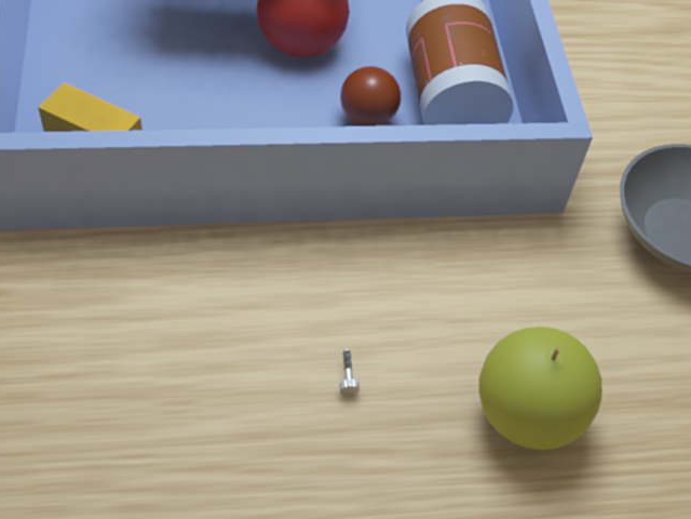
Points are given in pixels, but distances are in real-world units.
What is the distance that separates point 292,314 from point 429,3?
0.251m

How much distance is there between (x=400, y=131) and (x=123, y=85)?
0.222 meters

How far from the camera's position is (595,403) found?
1.775 feet

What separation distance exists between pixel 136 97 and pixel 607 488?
0.410 meters

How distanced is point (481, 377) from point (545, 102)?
212 millimetres

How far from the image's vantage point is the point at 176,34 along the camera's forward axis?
0.752 meters

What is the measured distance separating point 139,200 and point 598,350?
0.984 ft

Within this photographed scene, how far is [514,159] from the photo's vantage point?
0.630 metres

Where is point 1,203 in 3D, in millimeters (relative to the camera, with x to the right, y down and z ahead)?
(-210, -34, 618)

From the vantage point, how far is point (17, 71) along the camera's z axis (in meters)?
0.701

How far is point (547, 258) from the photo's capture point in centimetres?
65.6

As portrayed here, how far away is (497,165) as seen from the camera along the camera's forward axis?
0.634 metres

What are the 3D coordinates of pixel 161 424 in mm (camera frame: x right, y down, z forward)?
(-104, 93, 567)

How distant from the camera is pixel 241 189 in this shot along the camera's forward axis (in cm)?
62.8

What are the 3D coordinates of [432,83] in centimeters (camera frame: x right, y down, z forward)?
(5.8, -11.8, 67.1)

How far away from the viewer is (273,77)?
0.733 m

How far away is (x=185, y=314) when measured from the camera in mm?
611
